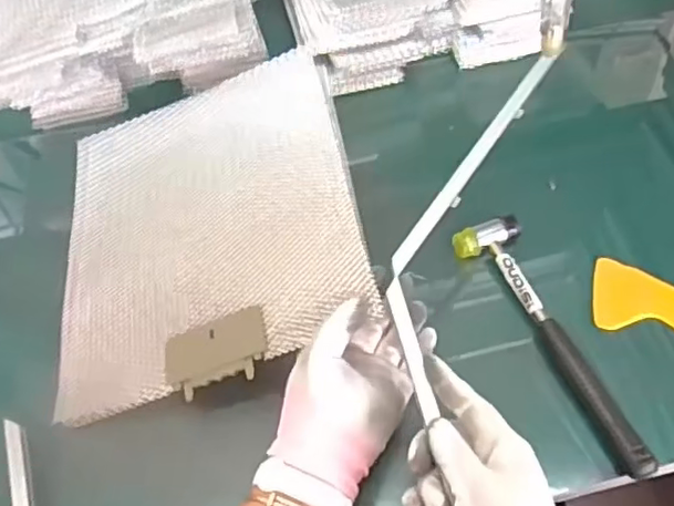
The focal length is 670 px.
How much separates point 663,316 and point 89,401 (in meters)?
0.478

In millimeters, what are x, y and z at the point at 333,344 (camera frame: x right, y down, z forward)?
(-2, 64, 475)

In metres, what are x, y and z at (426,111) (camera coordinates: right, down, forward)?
(0.110, -0.175, 0.817)

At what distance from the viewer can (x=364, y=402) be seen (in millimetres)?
470

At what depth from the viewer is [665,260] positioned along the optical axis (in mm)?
856

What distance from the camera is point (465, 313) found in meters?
1.077

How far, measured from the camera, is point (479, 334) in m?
1.081

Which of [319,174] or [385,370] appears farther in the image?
[319,174]

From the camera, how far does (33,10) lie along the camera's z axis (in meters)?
0.658

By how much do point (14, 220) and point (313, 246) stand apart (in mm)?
873

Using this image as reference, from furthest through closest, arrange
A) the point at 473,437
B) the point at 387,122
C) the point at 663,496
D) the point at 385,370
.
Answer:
1. the point at 663,496
2. the point at 387,122
3. the point at 385,370
4. the point at 473,437

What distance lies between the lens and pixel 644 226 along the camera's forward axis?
0.883m

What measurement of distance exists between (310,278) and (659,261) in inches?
21.66

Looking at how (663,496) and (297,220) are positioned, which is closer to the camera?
(297,220)

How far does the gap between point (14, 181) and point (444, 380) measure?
91.2 cm

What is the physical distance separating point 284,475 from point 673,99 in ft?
2.055

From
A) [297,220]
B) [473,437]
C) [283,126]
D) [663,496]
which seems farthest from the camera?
[663,496]

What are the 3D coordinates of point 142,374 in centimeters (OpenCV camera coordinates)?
(-15.5, 9.7, 54.4)

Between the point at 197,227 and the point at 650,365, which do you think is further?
the point at 650,365

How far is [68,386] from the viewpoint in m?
0.558

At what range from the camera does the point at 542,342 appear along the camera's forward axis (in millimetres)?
558

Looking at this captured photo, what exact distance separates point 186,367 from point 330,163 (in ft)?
0.685

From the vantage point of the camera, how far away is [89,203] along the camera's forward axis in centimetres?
66.8
